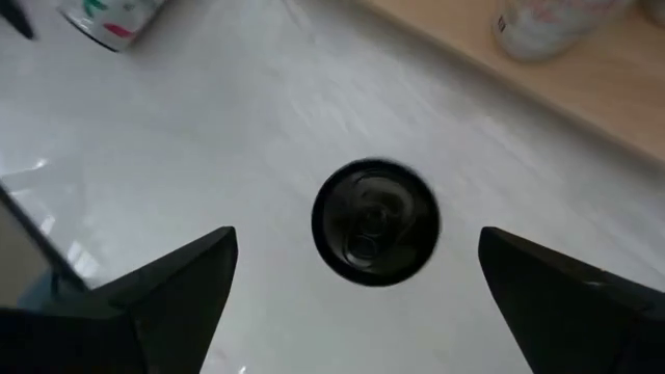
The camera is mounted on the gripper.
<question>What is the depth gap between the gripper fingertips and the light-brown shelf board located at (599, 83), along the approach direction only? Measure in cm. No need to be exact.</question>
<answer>Looks like 14 cm.</answer>
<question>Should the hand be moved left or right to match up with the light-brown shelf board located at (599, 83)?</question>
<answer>Right.</answer>
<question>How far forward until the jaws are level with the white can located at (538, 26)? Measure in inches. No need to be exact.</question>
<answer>Around 5 in to go.</answer>
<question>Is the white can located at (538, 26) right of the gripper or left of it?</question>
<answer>Right for the white can located at (538, 26).</answer>
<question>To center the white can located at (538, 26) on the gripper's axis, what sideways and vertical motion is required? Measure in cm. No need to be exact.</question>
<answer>The gripper should go 11 cm right and 7 cm up.</answer>
